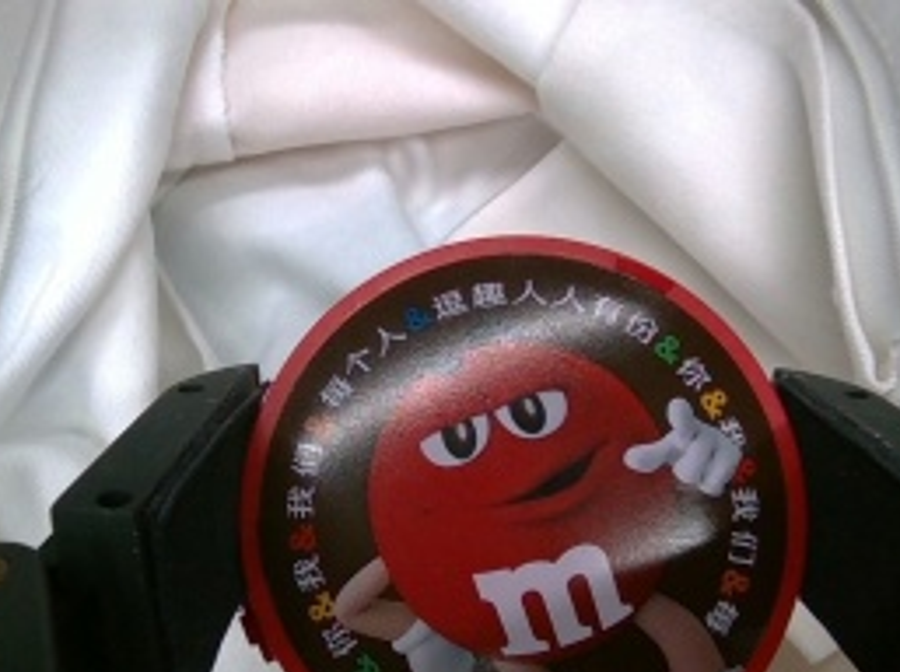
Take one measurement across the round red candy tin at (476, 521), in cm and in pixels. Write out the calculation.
Physical size ≈ 5.8 cm
Endpoints: (246, 521), (803, 521)
Apparent size = 803 - 246 = 557 px
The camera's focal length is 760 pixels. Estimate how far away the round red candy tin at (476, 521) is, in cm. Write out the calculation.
Distance = focal length · physical size / apparent size = 760 · 5.8 / 557 = 7.9 cm
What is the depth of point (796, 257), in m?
0.19
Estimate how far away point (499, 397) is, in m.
0.08
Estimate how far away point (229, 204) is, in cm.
22.7
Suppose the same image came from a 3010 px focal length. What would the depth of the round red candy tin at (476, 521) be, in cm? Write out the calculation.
Distance = focal length · physical size / apparent size = 3010 · 5.8 / 557 = 31.3 cm
